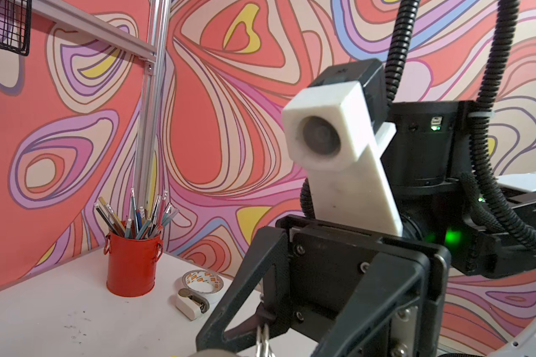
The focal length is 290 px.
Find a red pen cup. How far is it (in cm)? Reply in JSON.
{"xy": [133, 255], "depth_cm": 53.0}
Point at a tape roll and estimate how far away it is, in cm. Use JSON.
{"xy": [204, 281], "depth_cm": 64.8}
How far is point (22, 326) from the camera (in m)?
0.439
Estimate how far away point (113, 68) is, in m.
0.640
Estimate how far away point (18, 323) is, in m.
0.442
